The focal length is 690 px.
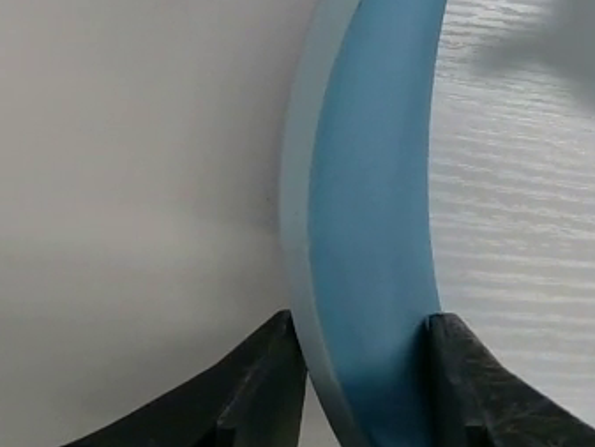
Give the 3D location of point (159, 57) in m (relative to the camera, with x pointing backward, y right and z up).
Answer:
(-0.166, -0.031, 0.038)

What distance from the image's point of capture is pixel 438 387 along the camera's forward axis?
12.1 centimetres

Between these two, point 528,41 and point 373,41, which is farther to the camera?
point 528,41

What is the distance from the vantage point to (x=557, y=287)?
0.16 metres

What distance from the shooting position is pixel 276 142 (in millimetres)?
165

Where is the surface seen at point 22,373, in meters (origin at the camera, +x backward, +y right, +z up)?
(-0.173, -0.065, -0.036)

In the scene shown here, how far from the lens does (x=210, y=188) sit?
166 millimetres

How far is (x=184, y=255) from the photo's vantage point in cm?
16.8

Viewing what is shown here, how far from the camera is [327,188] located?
11.7cm

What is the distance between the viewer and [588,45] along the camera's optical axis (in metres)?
0.16

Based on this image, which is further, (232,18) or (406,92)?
(232,18)

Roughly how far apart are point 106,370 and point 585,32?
0.14 m

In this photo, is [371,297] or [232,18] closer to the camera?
[371,297]

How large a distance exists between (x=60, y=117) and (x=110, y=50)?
0.02 meters

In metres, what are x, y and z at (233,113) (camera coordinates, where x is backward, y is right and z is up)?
(-0.165, -0.014, 0.025)

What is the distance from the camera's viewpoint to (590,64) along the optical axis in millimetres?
158

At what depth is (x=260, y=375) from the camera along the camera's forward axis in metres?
0.11

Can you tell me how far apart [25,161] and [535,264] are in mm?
122

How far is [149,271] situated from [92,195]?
0.02 metres

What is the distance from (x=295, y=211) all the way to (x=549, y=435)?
5.9 cm

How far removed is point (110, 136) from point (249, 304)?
5.0 centimetres
